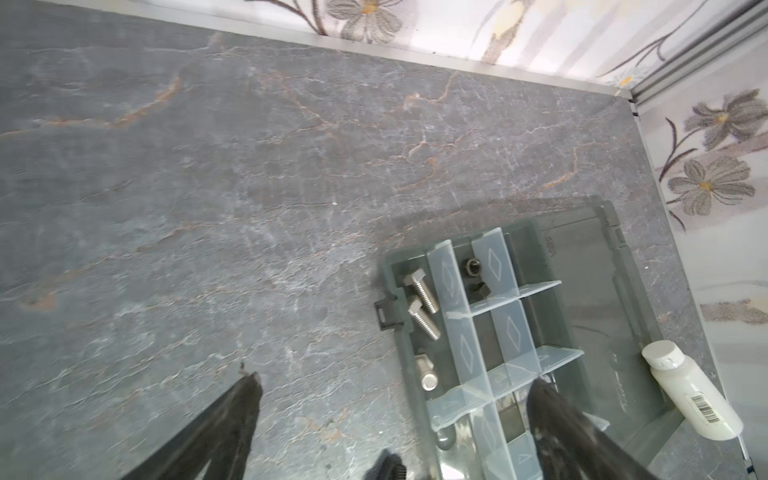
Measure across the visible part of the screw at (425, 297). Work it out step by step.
Physical span ~ 4.8 cm
Endpoints: (411, 273), (434, 313)
Span in the image = sqrt((434 - 411)**2 + (313 - 273)**2) = 46 px
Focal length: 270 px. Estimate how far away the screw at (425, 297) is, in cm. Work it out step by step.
Distance = focal length * physical span / span in the image = 270 * 4.8 / 46 = 28.2 cm
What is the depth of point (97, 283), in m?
0.218
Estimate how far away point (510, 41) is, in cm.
41.7
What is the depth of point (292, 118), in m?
0.299
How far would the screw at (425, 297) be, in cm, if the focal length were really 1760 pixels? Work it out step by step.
Distance = focal length * physical span / span in the image = 1760 * 4.8 / 46 = 183.7 cm
